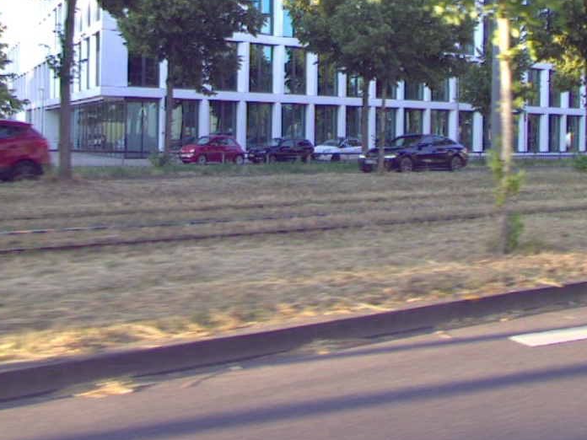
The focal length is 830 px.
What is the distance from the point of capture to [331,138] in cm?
4789

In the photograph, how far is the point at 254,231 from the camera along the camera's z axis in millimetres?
10729

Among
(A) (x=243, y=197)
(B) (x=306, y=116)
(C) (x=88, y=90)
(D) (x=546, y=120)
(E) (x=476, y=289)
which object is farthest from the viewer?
(D) (x=546, y=120)

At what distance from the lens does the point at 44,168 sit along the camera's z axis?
1727 cm

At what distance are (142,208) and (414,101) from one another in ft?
157

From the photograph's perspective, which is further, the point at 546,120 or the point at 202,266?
the point at 546,120

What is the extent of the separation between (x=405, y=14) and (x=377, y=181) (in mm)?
5049

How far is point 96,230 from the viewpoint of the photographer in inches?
393

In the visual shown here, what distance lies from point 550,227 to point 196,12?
23858mm

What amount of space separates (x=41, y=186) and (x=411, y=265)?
1058 cm

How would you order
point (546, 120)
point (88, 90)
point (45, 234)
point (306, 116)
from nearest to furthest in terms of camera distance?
point (45, 234)
point (88, 90)
point (306, 116)
point (546, 120)

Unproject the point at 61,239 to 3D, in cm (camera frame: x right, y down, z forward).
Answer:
(-268, 23, 942)

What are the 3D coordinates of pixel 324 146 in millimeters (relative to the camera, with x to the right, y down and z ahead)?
(1438, -3490, 40670)

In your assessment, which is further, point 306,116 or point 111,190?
point 306,116

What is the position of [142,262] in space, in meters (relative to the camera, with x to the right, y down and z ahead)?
(-1.40, 0.38, 7.63)

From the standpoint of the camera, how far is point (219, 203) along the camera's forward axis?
46.4ft

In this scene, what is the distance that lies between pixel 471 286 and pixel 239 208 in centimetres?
695

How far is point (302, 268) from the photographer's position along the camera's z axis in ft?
24.4

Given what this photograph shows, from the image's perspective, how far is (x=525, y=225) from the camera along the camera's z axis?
36.2 feet

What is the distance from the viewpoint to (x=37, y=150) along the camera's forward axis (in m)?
19.6

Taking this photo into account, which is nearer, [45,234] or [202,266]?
[202,266]

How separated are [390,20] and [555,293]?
1632cm

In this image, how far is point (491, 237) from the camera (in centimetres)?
901
